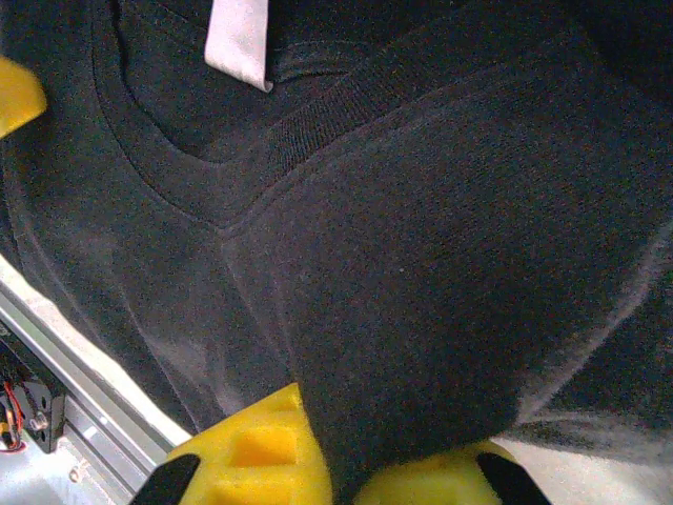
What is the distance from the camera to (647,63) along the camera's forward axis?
0.284 ft

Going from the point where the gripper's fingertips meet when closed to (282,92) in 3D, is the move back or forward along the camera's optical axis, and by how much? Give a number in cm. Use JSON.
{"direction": "forward", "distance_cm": 4.2}

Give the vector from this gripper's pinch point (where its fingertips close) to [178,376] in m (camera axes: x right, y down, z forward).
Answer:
(-0.071, 0.021, 0.095)

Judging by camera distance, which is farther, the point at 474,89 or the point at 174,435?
the point at 174,435

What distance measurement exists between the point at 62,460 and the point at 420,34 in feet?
1.291

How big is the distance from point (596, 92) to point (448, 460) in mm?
76

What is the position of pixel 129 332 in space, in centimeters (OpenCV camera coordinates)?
(-10.1, 3.9, 20.5)

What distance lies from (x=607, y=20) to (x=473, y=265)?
0.065m

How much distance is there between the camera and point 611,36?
8.9 centimetres

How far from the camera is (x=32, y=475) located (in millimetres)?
361

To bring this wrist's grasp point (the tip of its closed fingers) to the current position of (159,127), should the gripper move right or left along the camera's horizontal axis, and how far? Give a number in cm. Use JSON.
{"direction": "left", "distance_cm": 7.0}

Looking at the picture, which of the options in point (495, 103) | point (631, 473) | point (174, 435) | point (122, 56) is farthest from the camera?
point (174, 435)

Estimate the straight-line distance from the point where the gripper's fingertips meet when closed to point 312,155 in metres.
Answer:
0.063

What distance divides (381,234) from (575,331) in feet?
0.129

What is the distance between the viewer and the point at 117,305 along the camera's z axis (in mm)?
202

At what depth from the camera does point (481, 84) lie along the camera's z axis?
0.089 m

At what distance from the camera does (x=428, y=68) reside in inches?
3.74

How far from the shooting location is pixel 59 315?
0.925ft

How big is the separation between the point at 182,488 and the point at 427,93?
0.089 metres

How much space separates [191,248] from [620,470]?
0.154m

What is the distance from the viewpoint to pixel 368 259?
8.5cm

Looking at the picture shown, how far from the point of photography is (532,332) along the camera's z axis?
0.070 m

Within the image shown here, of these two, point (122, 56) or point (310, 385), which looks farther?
point (122, 56)

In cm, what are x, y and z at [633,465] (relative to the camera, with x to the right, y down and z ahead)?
(8.3, 5.8, 11.3)

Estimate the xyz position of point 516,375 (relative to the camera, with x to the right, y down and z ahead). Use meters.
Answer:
(0.031, 0.020, 0.068)

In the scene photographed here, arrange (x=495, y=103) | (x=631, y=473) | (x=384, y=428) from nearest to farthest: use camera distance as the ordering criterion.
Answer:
(x=384, y=428) < (x=495, y=103) < (x=631, y=473)

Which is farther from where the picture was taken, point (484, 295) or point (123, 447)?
point (123, 447)
